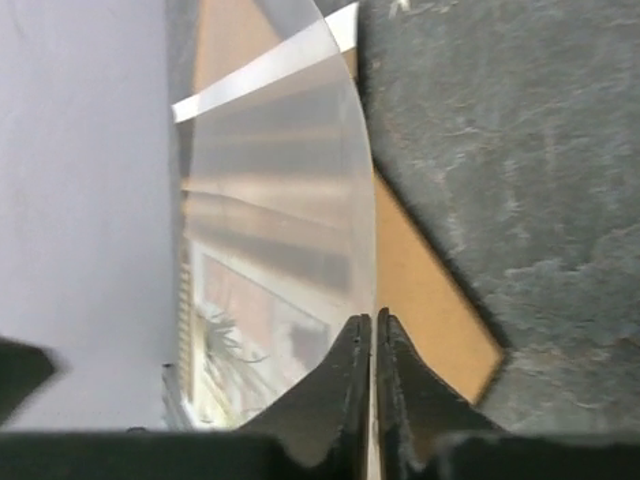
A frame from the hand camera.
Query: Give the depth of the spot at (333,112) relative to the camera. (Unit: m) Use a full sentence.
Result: The depth of the spot at (333,112) is 0.253 m.
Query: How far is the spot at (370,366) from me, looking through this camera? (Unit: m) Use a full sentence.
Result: The spot at (370,366) is at a depth of 0.106 m.
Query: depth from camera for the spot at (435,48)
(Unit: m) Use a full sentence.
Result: Relative to the camera, the spot at (435,48) sits at a depth of 0.184 m.
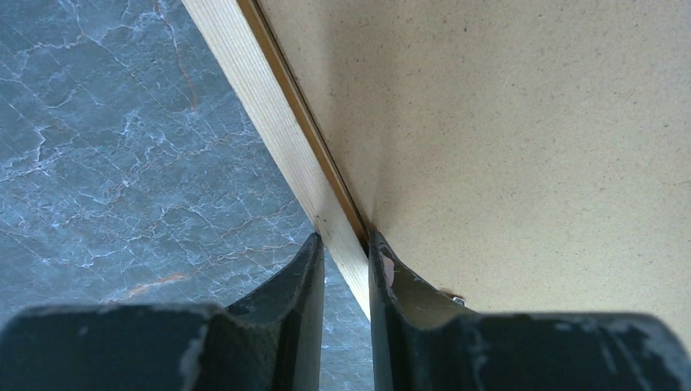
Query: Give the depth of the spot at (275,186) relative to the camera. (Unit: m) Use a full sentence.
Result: The depth of the spot at (275,186) is 0.154 m.
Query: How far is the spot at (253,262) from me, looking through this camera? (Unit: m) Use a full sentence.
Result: The spot at (253,262) is at a depth of 0.186 m.
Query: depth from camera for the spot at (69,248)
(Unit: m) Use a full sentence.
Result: Relative to the camera, the spot at (69,248) sits at a depth of 0.198 m.
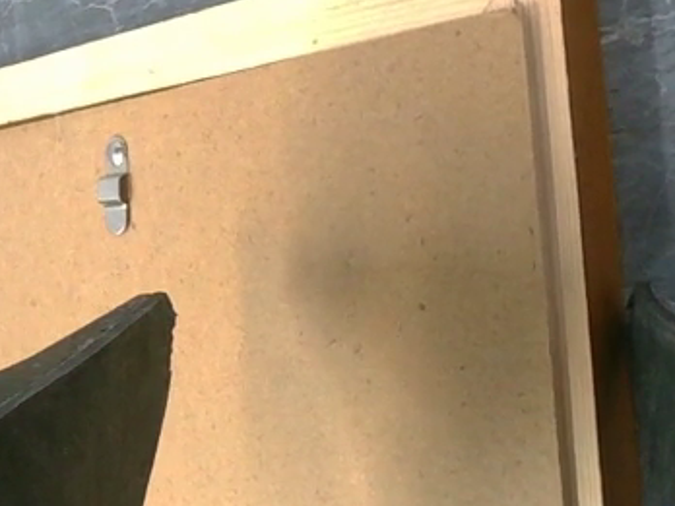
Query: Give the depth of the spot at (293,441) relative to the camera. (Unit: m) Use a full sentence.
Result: The depth of the spot at (293,441) is 0.182 m.
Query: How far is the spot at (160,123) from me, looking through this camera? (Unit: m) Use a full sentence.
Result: The spot at (160,123) is at a depth of 0.201 m.
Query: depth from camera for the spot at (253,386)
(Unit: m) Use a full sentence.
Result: Relative to the camera, the spot at (253,386) sits at a depth of 0.188 m.
